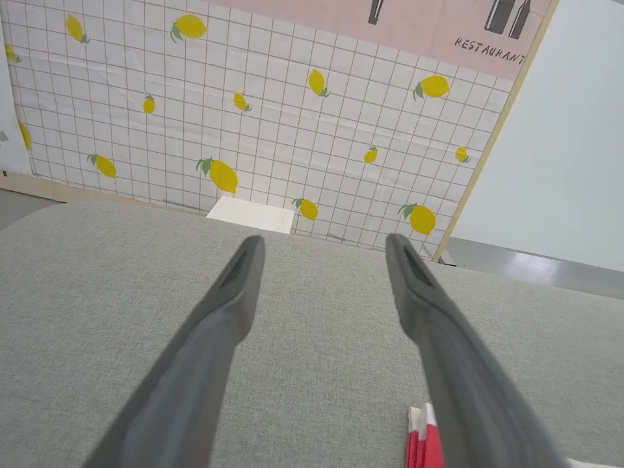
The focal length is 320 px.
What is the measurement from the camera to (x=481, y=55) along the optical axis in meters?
0.721

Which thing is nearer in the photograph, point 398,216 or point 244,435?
point 244,435

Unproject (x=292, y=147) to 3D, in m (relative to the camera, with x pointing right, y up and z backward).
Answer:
(-0.055, 0.235, -0.851)

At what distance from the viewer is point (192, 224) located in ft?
1.351

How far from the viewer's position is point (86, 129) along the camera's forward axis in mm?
846

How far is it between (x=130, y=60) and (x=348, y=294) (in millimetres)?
800

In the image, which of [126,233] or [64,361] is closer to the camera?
[64,361]

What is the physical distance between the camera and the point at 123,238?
35.7 centimetres

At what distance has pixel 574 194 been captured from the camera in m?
1.070

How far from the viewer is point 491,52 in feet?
2.354

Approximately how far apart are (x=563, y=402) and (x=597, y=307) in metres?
0.248

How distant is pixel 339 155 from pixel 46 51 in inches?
30.61

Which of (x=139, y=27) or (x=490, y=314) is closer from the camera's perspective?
(x=490, y=314)

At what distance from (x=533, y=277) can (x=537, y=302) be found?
0.987 m

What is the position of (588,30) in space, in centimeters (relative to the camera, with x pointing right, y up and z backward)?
(76.6, 56.3, -82.5)

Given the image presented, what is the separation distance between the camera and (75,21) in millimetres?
705

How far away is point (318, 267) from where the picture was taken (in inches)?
14.82

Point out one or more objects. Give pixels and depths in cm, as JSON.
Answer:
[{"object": "pink sign lettered RESTAURANT", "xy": [437, 26], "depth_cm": 69.4}]
